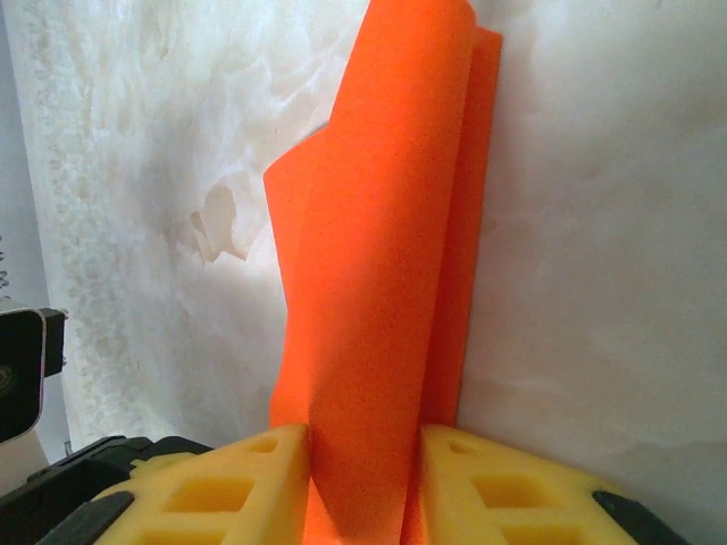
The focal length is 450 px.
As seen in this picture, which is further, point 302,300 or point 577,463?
point 302,300

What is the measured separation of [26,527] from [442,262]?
0.492 ft

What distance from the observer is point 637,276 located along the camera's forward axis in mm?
63

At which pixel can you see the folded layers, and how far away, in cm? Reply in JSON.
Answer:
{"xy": [386, 227], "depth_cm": 8.0}

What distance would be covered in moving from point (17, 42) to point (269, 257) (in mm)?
527

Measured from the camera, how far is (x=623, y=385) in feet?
0.217

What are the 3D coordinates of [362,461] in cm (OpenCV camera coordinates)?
(0.0, 3.7, 8.9)

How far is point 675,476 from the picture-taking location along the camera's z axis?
6.2 cm

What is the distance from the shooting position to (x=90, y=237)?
1.077 feet

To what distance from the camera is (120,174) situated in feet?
0.807

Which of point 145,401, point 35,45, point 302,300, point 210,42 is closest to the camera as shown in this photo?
point 302,300

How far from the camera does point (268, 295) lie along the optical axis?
141 mm

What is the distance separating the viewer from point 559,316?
0.236ft

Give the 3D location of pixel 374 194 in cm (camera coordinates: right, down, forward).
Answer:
(0.2, -1.5, 8.2)

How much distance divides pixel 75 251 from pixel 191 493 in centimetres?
38.3

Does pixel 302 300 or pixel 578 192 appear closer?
pixel 578 192

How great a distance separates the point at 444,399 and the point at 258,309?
8.0 cm

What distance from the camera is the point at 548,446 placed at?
3.01 inches
